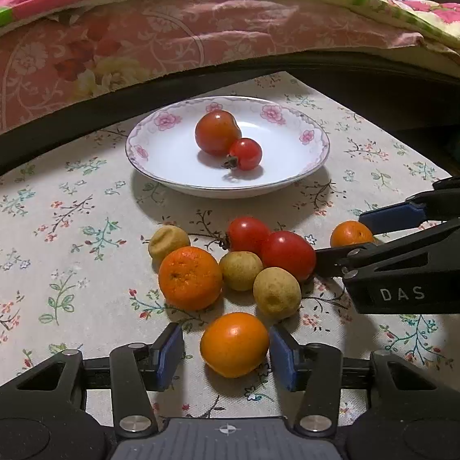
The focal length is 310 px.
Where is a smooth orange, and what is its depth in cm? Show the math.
Position in the image: (234, 343)
Endpoints: (209, 367), (260, 321)
Apparent span = sqrt((260 - 209)^2 + (367 - 321)^2) = 69 px
True span: about 3.3 cm
Depth = focal length * true span / apparent span = 310 * 3.3 / 69 = 14.8 cm
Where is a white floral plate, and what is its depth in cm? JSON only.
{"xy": [303, 126], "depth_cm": 28.0}
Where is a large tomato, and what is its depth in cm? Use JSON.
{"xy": [217, 132], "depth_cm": 25.1}
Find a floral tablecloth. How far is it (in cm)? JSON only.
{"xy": [23, 252], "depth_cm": 20.7}
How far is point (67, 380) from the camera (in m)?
0.07
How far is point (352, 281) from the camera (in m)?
0.13
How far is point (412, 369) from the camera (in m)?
0.08
